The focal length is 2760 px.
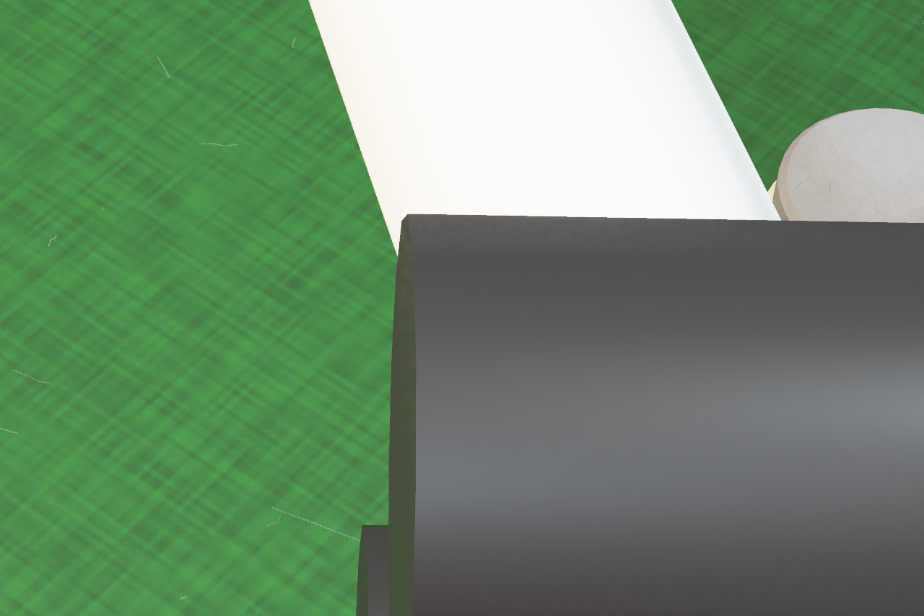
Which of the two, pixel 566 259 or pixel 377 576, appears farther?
pixel 377 576

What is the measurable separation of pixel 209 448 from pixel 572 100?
38.6 cm

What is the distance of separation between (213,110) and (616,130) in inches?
18.85

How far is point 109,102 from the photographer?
928 mm

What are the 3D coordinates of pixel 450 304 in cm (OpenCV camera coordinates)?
(-0.2, -0.1, 41.6)

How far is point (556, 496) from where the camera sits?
40.6 cm

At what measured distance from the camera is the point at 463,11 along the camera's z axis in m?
0.49

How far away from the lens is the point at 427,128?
48.3 cm

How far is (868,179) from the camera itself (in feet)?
2.42

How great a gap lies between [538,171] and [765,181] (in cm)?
47.2

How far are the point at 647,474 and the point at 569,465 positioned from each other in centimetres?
1.2

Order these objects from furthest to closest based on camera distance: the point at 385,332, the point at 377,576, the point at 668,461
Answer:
the point at 385,332
the point at 377,576
the point at 668,461

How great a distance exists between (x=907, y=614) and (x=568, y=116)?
0.11 metres

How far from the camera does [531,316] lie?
41.6 centimetres

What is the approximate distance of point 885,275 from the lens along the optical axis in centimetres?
42.6

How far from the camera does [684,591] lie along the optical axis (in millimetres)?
411

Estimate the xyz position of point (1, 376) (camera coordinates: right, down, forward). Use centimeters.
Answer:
(-14.2, 2.1, 84.8)

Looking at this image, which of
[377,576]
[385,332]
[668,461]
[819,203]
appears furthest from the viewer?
[385,332]

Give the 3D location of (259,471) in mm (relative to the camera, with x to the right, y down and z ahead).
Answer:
(-61, 49, 831)

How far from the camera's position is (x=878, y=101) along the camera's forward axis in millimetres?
952

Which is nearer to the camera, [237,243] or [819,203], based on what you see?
[819,203]

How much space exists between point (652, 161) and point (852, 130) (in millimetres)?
301
